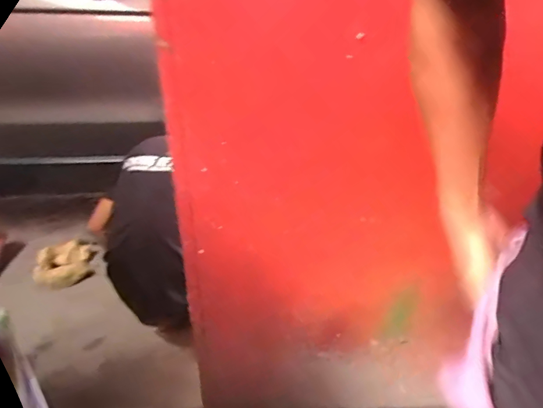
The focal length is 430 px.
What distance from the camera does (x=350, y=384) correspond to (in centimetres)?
107.8

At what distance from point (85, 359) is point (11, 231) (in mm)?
975

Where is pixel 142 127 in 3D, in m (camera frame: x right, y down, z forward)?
(-0.457, -0.271, 1.537)

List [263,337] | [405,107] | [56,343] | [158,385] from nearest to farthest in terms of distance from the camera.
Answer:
1. [405,107]
2. [263,337]
3. [158,385]
4. [56,343]

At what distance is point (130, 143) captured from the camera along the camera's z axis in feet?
5.146

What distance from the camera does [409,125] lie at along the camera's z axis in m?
0.789

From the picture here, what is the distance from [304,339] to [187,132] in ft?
1.804

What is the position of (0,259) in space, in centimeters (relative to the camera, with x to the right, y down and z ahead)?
(-116.0, 23.6, 186.1)

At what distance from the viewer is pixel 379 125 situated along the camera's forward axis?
0.769 metres

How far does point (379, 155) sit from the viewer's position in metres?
0.802

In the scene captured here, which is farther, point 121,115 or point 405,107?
point 121,115

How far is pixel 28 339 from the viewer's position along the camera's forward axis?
4.565 feet

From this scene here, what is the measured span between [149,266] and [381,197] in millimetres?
570

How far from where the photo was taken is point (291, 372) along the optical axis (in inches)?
41.85

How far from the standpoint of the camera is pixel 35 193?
1.789 metres

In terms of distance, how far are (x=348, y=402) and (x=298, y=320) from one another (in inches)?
12.01

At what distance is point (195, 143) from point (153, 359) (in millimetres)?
828

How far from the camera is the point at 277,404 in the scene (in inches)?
43.18

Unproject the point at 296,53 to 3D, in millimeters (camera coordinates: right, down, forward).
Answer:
(34, -207, 598)

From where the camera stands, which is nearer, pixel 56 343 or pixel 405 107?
pixel 405 107

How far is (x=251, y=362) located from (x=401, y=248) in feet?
1.481

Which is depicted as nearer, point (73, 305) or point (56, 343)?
point (56, 343)

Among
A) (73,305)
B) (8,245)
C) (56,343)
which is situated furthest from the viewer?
(8,245)
